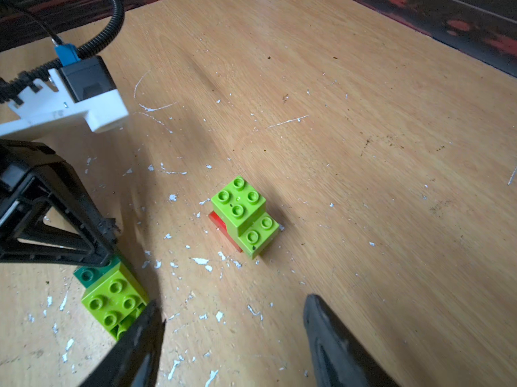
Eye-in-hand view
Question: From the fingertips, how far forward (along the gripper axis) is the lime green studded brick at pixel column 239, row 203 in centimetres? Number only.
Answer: 9.0

